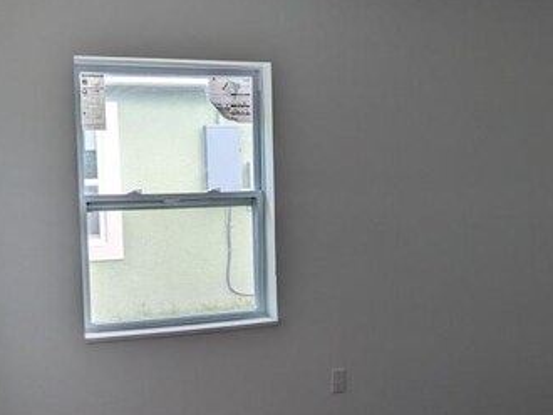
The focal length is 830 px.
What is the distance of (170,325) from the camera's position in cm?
390

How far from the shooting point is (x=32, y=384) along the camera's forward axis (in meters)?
3.66

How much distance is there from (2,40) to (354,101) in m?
1.60

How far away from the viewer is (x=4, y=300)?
3.61 meters

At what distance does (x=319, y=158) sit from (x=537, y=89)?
4.28 ft

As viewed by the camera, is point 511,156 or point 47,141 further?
point 511,156

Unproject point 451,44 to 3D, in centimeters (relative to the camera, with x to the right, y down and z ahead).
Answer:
(89, -83, 424)

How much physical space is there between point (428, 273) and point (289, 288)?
29.7 inches

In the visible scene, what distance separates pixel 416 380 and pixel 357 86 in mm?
1539

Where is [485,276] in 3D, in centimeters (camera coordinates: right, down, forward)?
(111, 37, 436)

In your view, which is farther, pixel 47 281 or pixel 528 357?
pixel 528 357

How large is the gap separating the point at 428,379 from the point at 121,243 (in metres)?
1.72

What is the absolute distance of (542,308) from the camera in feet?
14.7

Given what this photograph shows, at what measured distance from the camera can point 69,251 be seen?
3.69 meters

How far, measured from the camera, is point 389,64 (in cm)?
413

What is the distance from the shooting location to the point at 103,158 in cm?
379

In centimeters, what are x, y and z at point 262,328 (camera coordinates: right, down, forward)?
(-7, 58, 399)

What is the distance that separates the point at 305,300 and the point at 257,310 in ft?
0.80

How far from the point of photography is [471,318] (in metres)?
4.35

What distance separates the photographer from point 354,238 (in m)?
4.11
